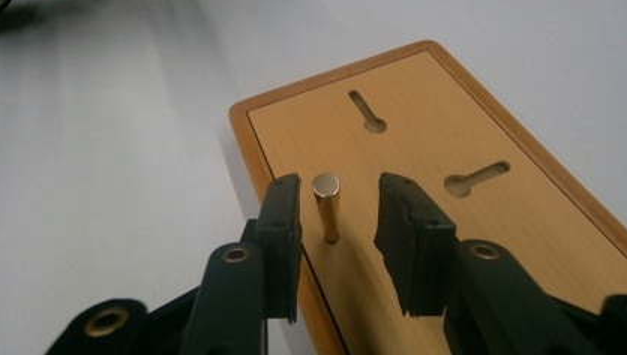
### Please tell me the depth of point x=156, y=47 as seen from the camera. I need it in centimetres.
About 22 centimetres.

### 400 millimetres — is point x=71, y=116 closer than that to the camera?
Yes.

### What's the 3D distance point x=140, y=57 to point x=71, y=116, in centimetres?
About 6 centimetres.

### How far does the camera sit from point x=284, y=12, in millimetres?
About 233 millimetres.

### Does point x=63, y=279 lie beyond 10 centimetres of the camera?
Yes.

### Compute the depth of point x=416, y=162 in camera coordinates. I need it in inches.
About 6 inches.

